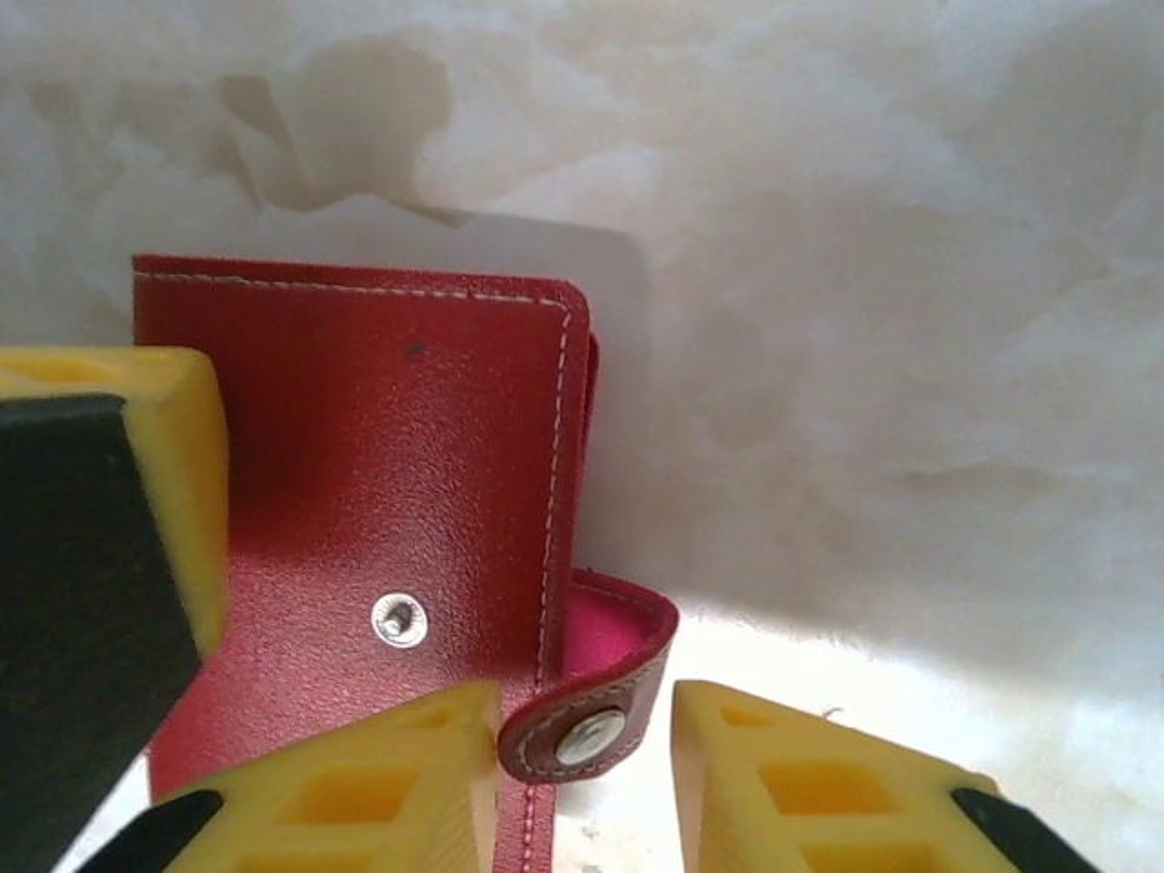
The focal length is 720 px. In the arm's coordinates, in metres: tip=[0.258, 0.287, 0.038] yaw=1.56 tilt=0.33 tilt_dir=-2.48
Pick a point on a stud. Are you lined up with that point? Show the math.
Stud: pixel (402, 621)
Spot straight below the gripper: (587, 714)
Gap right in the image ~ -0.031 m
Gap up in the image ~ 0.006 m
Image right, in the arm's axes = (cos(yaw), sin(yaw)) = (cos(1.56), sin(1.56)) = (0.011, 1.000)
Image up, in the arm's axes = (-sin(yaw), cos(yaw)) = (-1.000, 0.011)
Move = gap right * image right + gap up * image up = -0.031 * (0.011, 1.000) + 0.006 * (-1.000, 0.011) = (-0.006, -0.031) m
New position = tip + move = (0.258, 0.287) + (-0.006, -0.031) = (0.252, 0.256) m
Distance to move = sqrt((-0.006)**2 + (-0.031)**2) = 0.032 m
Lined up (within 0.02 m)? 0.032 >= 0.02, so no
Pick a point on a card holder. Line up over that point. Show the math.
Card holder: pixel (366, 457)
Spot straight below the gripper: (587, 714)
Gap right in the image ~ -0.034 m
Gap up in the image ~ 0.031 m
Image right, in the arm's axes = (cos(yaw), sin(yaw)) = (cos(1.56), sin(1.56)) = (0.011, 1.000)
Image up, in the arm's axes = (-sin(yaw), cos(yaw)) = (-1.000, 0.011)
Move = gap right * image right + gap up * image up = -0.034 * (0.011, 1.000) + 0.031 * (-1.000, 0.011) = (-0.031, -0.034) m
New position = tip + move = (0.258, 0.287) + (-0.031, -0.034) = (0.227, 0.253) m
Distance to move = sqrt((-0.031)**2 + (-0.034)**2) = 0.046 m
Lined up to begin with (within 0.02 m)? 0.046 >= 0.02, so no
